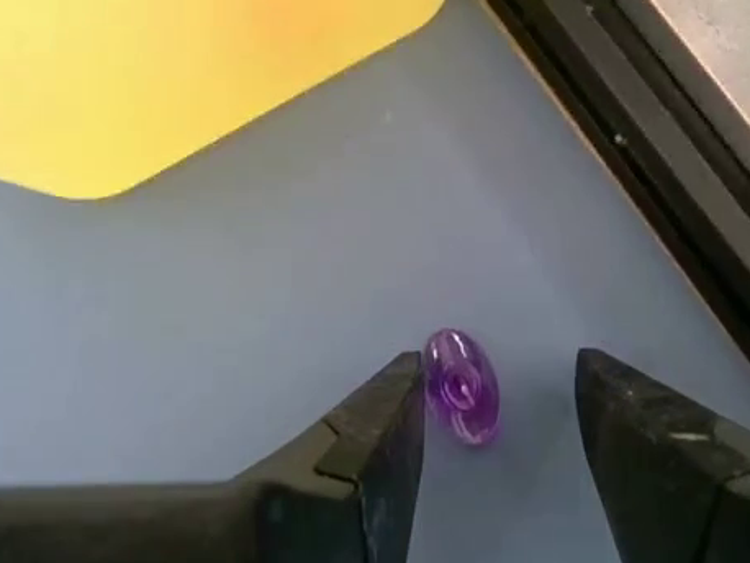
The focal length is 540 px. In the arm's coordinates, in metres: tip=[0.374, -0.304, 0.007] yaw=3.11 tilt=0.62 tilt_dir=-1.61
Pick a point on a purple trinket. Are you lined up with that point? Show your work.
Purple trinket: pixel (464, 388)
Going straight down, the gripper lands at: (495, 386)
Gap right in the picture ≈ -0.007 m
Gap up in the picture ≈ 0.000 m
Picture right, in the arm's axes = (cos(yaw), sin(yaw)) = (cos(3.11), sin(3.11)) = (-1.000, 0.032)
Picture up, in the arm's axes = (-sin(yaw), cos(yaw)) = (-0.032, -1.000)
Move = gap right × picture right + gap up × picture up = -0.007 × (-1.000, 0.032) + 0.000 × (-0.032, -1.000) = (0.007, 0.000) m
Target = tip + move = (0.374, -0.304) + (0.007, 0.000) = (0.381, -0.304) m
Length of the move = √(0.007² + 0.000²) = 0.007 m
Lined up (within 0.02 m)? 0.007 < 0.02, so yes
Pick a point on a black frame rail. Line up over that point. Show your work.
Black frame rail: pixel (695, 246)
Going straight down, the gripper lands at: (495, 386)
Gap right in the picture ≈ 0.044 m
Gap up in the picture ≈ 0.030 m
Picture right, in the arm's axes = (cos(yaw), sin(yaw)) = (cos(3.11), sin(3.11)) = (-1.000, 0.032)
Picture up, in the arm's axes = (-sin(yaw), cos(yaw)) = (-0.032, -1.000)
Move = gap right × picture right + gap up × picture up = 0.044 × (-1.000, 0.032) + 0.030 × (-0.032, -1.000) = (-0.045, -0.029) m
Target = tip + move = (0.374, -0.304) + (-0.045, -0.029) = (0.329, -0.333) m
Length of the move = √((-0.045)² + (-0.029)²) = 0.054 m
Already lined up (within 0.02 m)? 0.054 ≥ 0.02, so no
